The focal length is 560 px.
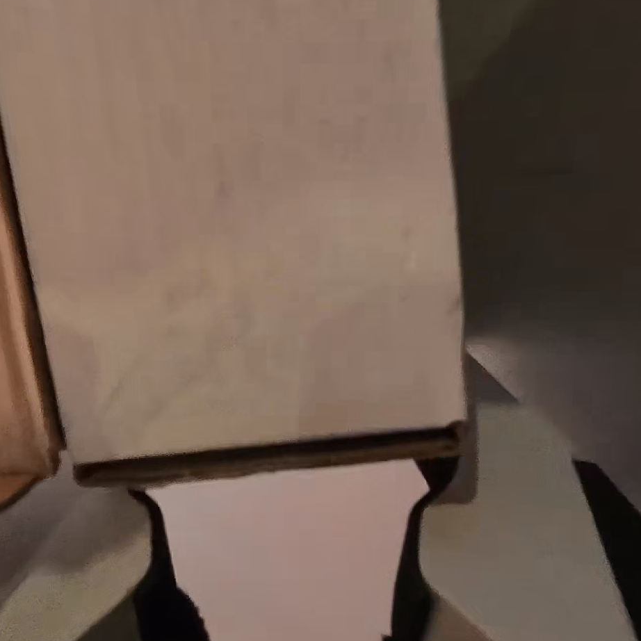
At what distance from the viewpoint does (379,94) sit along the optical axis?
0.07 m

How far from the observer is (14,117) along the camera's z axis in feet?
0.22

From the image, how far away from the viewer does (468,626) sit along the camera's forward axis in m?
0.06

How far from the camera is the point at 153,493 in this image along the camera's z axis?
0.956ft

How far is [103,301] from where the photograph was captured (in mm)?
68

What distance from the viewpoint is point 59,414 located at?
7.0cm

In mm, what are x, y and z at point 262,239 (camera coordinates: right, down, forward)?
(-7, -9, 67)

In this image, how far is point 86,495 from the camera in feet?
0.26

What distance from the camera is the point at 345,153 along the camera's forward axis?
6.6 cm

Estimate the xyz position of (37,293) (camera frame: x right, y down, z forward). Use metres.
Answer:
(-0.035, -0.003, 0.068)

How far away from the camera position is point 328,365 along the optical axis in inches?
2.66
